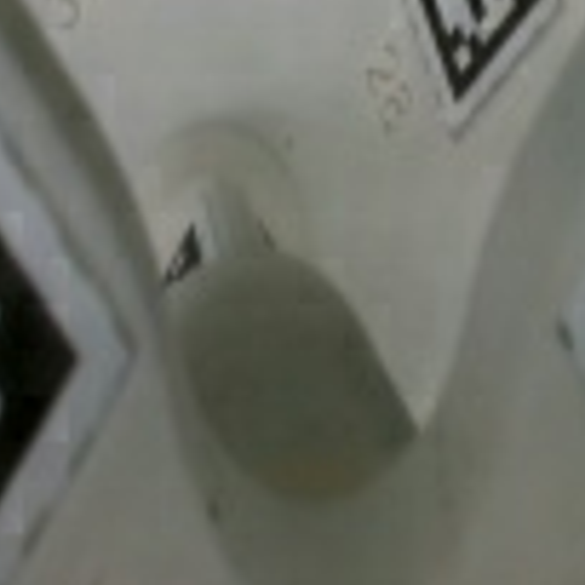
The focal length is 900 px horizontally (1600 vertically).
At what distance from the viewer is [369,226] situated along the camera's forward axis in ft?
0.546

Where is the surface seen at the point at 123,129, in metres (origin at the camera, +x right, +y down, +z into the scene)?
(-0.029, -0.016, 0.155)

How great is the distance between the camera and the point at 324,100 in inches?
6.62

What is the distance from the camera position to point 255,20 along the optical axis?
0.549 ft

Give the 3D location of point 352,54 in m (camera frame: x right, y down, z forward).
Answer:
(0.011, -0.025, 0.172)

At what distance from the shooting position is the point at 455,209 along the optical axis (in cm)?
16.9

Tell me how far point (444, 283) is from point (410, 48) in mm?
26

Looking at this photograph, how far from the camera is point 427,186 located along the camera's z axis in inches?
6.61

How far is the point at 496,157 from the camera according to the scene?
170 millimetres

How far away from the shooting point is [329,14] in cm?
17.1

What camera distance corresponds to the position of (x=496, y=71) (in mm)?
172

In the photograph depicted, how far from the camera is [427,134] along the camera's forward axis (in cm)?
16.9

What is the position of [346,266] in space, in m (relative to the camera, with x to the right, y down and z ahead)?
(0.010, -0.003, 0.166)
